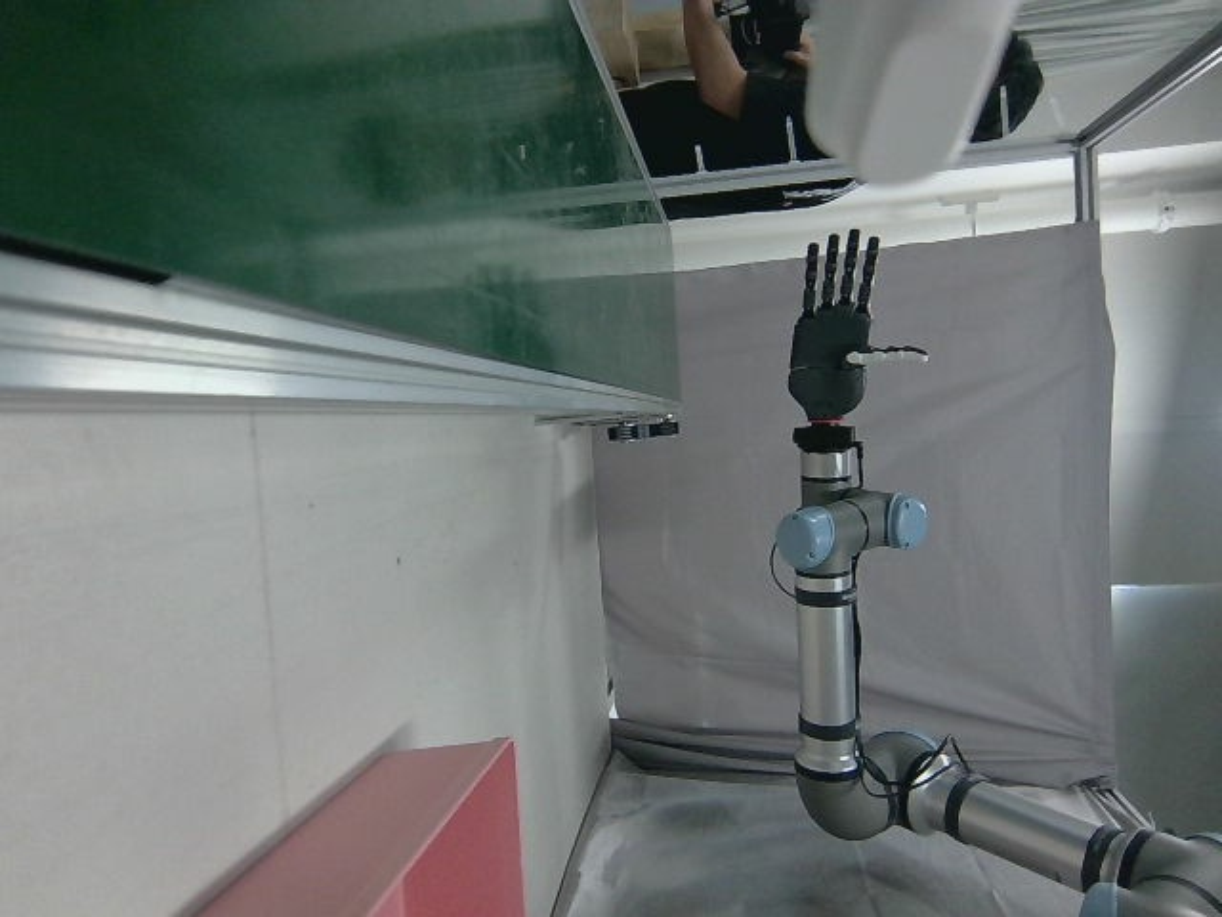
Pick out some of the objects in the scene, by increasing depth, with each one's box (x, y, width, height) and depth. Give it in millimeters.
green glass panel: [0, 0, 678, 397]; 314 mm
pink box: [200, 739, 325, 178]; 547 mm

